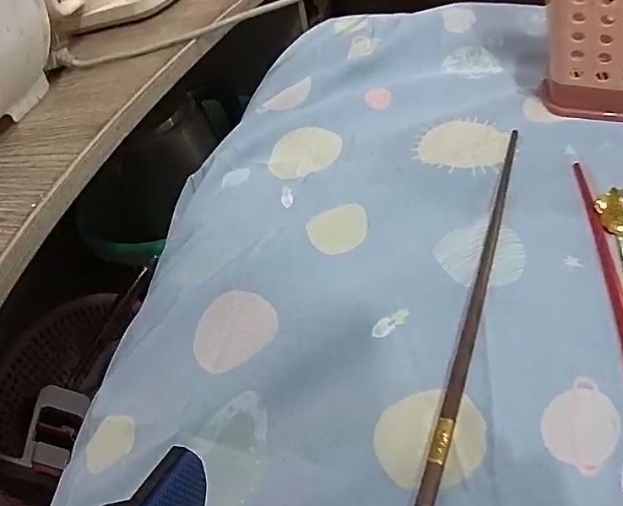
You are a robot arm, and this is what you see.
camera-to-point at (311,335) distance (centimeters): 24
the point at (518,278) observed depth (centimeters): 24
d(the point at (414,61), the point at (314,261)) (centimeters): 22
